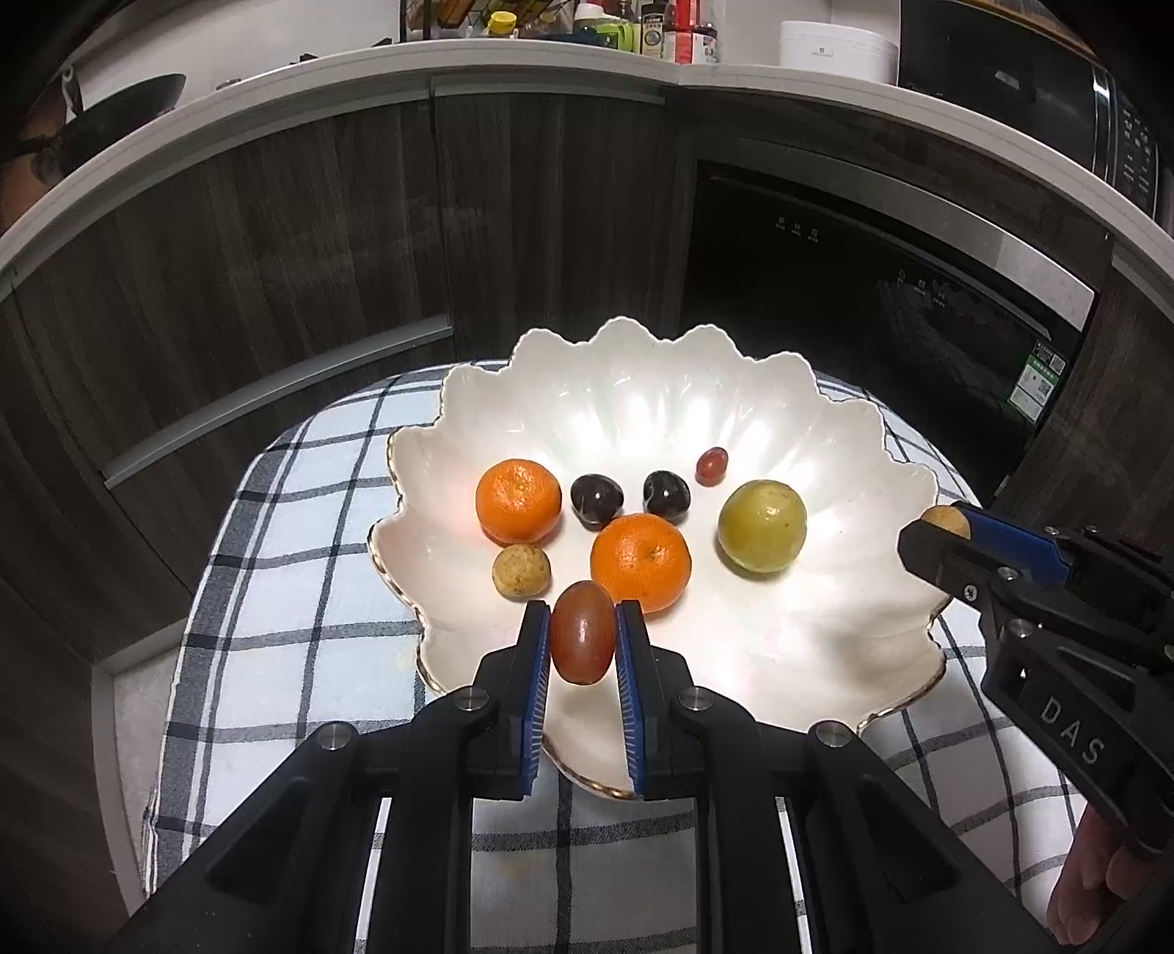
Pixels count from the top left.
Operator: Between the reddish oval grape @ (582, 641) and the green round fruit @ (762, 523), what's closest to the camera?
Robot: reddish oval grape
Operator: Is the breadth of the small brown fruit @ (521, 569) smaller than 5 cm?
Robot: yep
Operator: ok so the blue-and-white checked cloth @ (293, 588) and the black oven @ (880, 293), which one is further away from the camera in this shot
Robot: black oven
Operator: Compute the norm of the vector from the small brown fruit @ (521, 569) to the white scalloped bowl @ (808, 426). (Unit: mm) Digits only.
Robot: 204
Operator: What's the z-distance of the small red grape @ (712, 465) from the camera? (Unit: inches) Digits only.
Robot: 10.6
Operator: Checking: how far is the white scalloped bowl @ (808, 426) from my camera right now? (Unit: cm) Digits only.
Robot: 26.8
